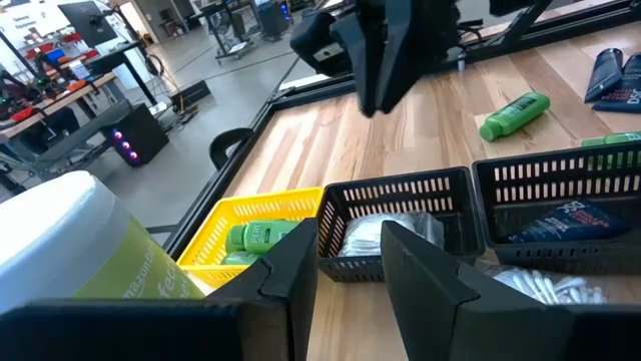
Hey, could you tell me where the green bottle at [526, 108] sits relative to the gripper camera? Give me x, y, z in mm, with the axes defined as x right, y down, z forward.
[265, -97, 418]
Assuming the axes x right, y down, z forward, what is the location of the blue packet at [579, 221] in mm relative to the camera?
[220, 32, 275]
